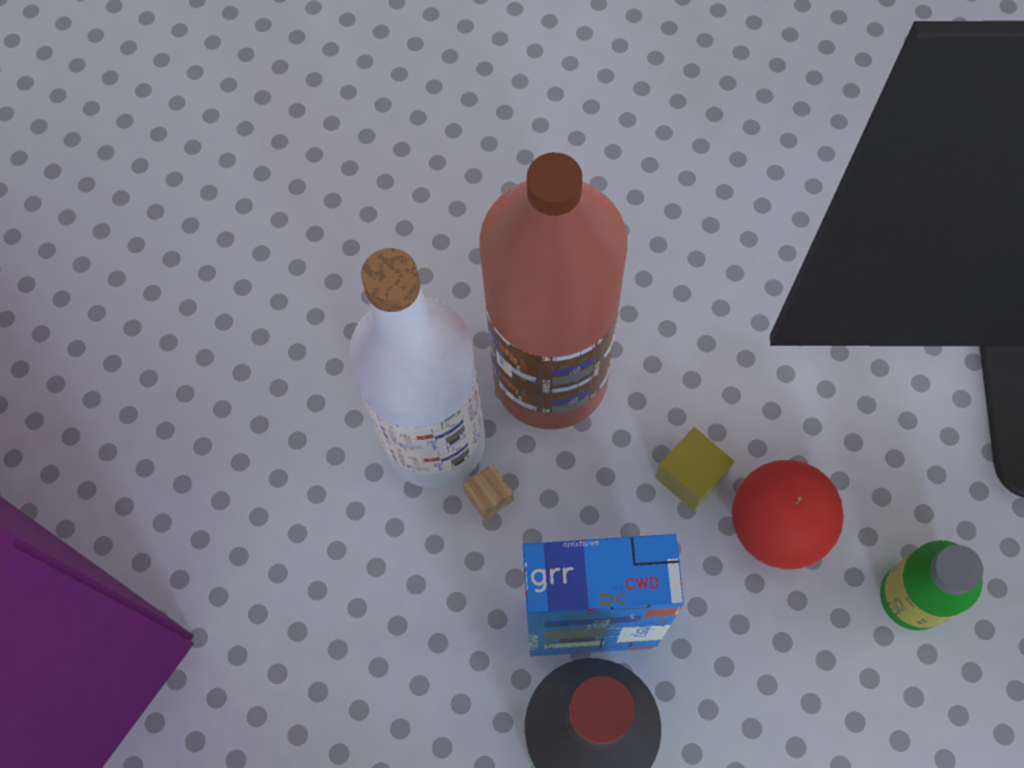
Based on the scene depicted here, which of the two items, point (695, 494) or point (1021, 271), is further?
point (695, 494)

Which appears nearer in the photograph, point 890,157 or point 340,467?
point 890,157

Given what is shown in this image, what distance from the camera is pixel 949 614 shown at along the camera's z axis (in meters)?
0.83

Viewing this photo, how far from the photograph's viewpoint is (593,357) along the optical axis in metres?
0.83

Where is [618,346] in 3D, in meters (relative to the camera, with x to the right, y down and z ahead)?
(0.082, -0.029, 0.971)

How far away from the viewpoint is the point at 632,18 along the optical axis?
1.07m

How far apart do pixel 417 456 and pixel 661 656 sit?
0.23m

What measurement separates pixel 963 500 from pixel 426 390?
42.8 centimetres

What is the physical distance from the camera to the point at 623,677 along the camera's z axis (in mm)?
688

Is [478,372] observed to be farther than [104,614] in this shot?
Yes

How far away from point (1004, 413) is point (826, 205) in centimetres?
21.3

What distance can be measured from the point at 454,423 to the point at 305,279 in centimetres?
24.6

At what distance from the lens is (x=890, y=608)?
886 millimetres

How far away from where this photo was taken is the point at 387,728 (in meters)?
0.88

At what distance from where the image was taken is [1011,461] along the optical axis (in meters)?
0.92

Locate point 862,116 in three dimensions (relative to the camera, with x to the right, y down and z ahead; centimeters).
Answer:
(28.8, -22.0, 103.3)

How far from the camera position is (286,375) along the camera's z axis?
969mm

